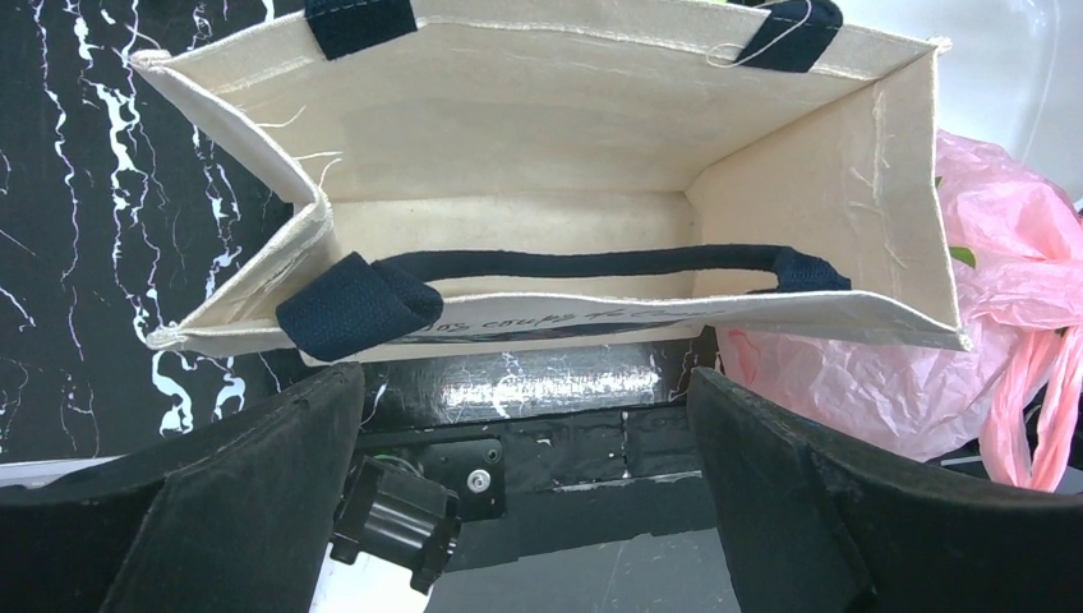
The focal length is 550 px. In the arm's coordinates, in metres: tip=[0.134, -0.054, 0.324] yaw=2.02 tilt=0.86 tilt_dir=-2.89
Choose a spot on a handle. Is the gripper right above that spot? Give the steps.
Handle: at (367, 303)
Spot straight below the gripper: (444, 318)
Offset right in the picture ≈ -0.043 m
Offset up in the picture ≈ 0.019 m
Picture right, in the arm's axes = (cos(yaw), sin(yaw)) = (cos(2.02), sin(2.02)) = (-0.434, 0.901)
Picture up, in the arm's axes = (-sin(yaw), cos(yaw)) = (-0.901, -0.434)
Move = offset right * picture right + offset up * picture up = -0.043 * (-0.434, 0.901) + 0.019 * (-0.901, -0.434) = (0.002, -0.047) m
Target = tip + move = (0.134, -0.054) + (0.002, -0.047) = (0.136, -0.101) m
Length of the move = sqrt(0.002^2 + (-0.047)^2) = 0.047 m
Lined up (within 0.02 m)? 0.047 >= 0.02, so no
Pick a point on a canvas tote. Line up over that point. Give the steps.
Canvas tote: at (584, 171)
Spot straight below the gripper: (444, 318)
Offset right in the picture ≈ 0.106 m
Offset up in the picture ≈ 0.116 m
Picture right, in the arm's axes = (cos(yaw), sin(yaw)) = (cos(2.02), sin(2.02)) = (-0.434, 0.901)
Picture up, in the arm's axes = (-sin(yaw), cos(yaw)) = (-0.901, -0.434)
Move = offset right * picture right + offset up * picture up = 0.106 * (-0.434, 0.901) + 0.116 * (-0.901, -0.434) = (-0.151, 0.045) m
Target = tip + move = (0.134, -0.054) + (-0.151, 0.045) = (-0.017, -0.009) m
Length of the move = sqrt((-0.151)^2 + 0.045^2) = 0.158 m
Lined up already (within 0.02 m)? 0.158 >= 0.02, so no
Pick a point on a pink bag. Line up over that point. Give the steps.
Pink bag: at (915, 399)
Spot straight below the gripper: (444, 318)
Offset right in the picture ≈ 0.264 m
Offset up in the picture ≈ -0.041 m
Picture right, in the arm's axes = (cos(yaw), sin(yaw)) = (cos(2.02), sin(2.02)) = (-0.434, 0.901)
Picture up, in the arm's axes = (-sin(yaw), cos(yaw)) = (-0.901, -0.434)
Move = offset right * picture right + offset up * picture up = 0.264 * (-0.434, 0.901) + (-0.041) * (-0.901, -0.434) = (-0.078, 0.256) m
Target = tip + move = (0.134, -0.054) + (-0.078, 0.256) = (0.056, 0.202) m
Length of the move = sqrt((-0.078)^2 + 0.256^2) = 0.268 m
Lined up already (within 0.02 m)? 0.268 >= 0.02, so no
